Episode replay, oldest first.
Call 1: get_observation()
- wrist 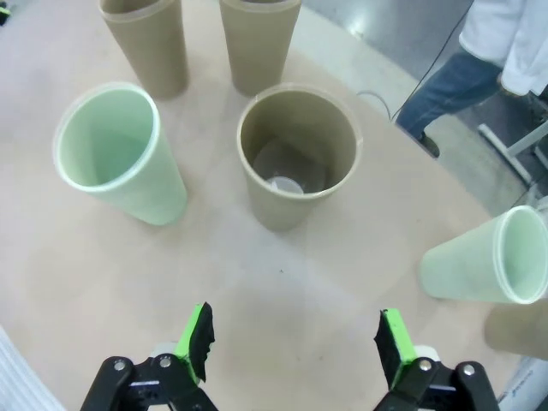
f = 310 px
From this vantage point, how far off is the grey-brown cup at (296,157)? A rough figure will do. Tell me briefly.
12 inches.
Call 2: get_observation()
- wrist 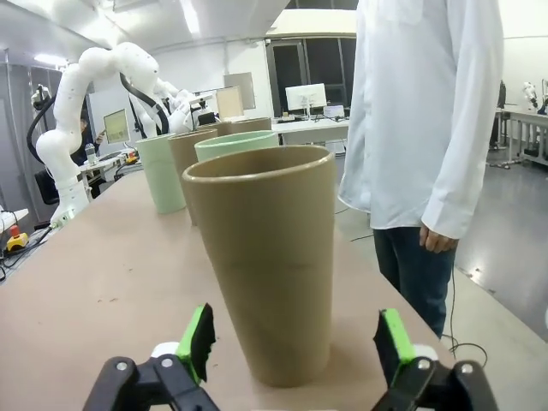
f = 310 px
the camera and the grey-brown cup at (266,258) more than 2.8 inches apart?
yes
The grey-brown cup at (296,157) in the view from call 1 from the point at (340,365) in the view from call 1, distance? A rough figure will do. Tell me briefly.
It's about 9 inches.
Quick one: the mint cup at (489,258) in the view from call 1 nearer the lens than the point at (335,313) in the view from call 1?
yes
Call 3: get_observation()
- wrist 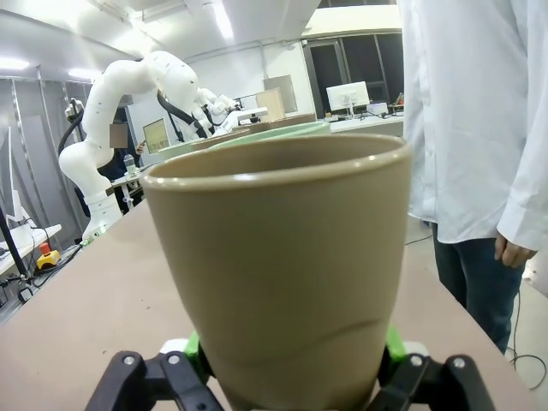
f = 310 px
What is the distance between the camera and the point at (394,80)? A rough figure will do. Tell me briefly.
Its depth is about 227 inches.
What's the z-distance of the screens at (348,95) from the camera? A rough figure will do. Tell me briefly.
Roughly 201 inches from the viewpoint.
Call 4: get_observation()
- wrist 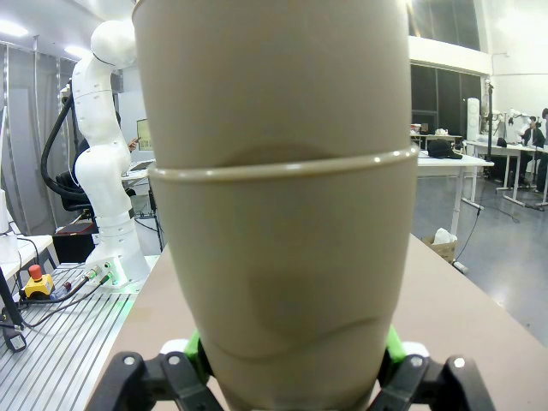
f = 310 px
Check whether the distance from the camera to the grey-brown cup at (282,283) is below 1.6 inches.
no
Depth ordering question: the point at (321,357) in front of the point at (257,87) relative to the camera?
no
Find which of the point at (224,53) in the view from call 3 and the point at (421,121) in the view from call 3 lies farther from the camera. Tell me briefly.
The point at (224,53) in the view from call 3 is the more distant one.
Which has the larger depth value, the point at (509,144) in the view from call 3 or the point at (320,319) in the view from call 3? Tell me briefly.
The point at (509,144) in the view from call 3 is the farther one.
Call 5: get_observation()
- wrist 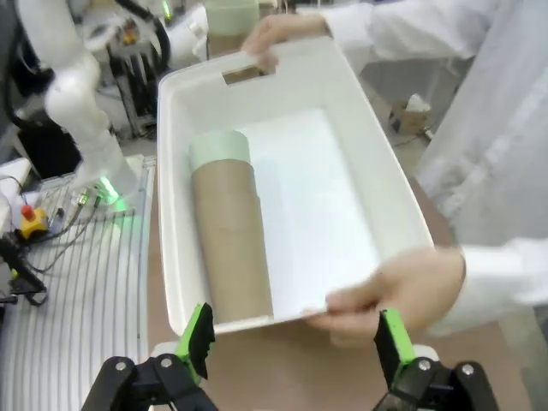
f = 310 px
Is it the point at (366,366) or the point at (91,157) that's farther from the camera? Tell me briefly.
That would be the point at (91,157).
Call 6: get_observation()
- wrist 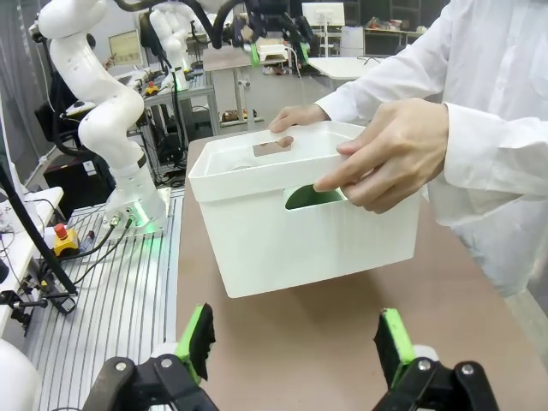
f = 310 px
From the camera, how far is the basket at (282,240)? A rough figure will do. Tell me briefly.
Its depth is about 14 inches.
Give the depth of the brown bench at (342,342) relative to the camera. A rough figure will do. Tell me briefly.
I'd estimate 18 inches.
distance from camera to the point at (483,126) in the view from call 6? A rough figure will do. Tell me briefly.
It's 9 inches away.
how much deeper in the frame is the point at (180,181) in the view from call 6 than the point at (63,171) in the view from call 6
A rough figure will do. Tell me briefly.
Roughly 26 inches farther from the camera.
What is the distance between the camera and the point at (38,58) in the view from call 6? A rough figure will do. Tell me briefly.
Somewhere near 138 inches.
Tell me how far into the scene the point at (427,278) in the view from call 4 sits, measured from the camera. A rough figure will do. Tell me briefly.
It's 20 inches away.
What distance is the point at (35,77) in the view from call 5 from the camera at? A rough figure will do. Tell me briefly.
I'd estimate 76 inches.
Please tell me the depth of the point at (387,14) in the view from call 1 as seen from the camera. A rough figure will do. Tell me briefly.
I'd estimate 65 inches.
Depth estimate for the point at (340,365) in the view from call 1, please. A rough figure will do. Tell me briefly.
Depth: 13 inches.
